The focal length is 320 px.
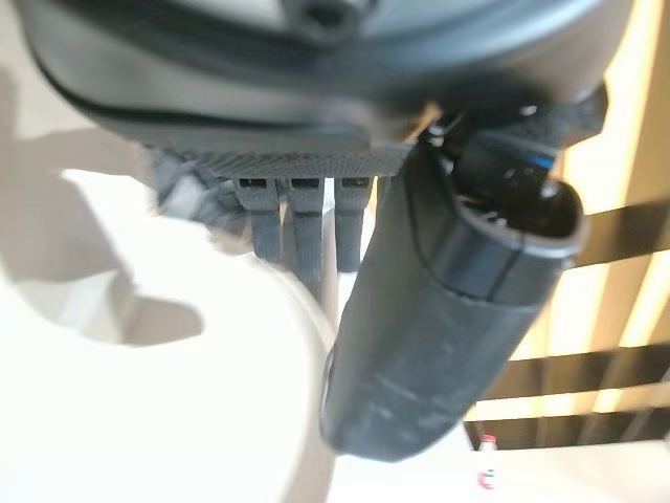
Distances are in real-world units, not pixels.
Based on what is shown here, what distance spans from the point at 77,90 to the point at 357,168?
0.053 metres

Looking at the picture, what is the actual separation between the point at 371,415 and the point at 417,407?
0.012 meters

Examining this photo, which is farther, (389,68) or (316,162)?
(316,162)

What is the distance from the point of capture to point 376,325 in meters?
0.064

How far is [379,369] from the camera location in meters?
0.066

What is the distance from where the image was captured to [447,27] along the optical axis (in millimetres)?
38

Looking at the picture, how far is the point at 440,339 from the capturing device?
55 mm

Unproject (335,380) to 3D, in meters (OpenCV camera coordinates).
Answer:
(-0.003, 0.030, 0.083)

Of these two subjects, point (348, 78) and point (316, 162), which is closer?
point (348, 78)

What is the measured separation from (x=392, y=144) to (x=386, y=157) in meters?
0.013

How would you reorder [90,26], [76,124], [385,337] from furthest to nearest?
[76,124]
[385,337]
[90,26]

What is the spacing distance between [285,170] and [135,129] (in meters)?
0.034

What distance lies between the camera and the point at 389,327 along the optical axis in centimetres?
6.0

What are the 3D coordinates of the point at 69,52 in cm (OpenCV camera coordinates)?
(-3.7, -2.9, 4.2)

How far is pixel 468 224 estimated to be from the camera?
43 millimetres

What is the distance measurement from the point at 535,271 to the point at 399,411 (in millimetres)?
43

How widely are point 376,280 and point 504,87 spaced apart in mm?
37

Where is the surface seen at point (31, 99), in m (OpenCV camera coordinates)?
(-0.160, -0.085, 0.158)

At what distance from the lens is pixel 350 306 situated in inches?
3.05

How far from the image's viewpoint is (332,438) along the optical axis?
0.090 metres

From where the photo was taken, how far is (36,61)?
4.6 centimetres

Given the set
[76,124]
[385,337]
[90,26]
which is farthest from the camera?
[76,124]
